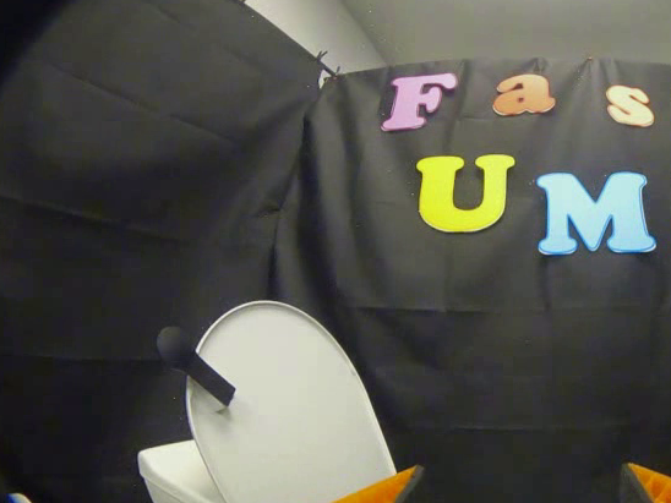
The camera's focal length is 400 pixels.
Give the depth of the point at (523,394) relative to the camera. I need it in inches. about 37.6 in
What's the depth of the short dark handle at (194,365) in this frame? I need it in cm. about 37.7 cm
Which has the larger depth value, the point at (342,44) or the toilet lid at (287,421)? the point at (342,44)
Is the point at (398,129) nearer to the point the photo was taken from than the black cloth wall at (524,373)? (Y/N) N
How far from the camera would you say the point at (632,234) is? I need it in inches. about 36.1 in
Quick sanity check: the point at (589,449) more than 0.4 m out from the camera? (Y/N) Y
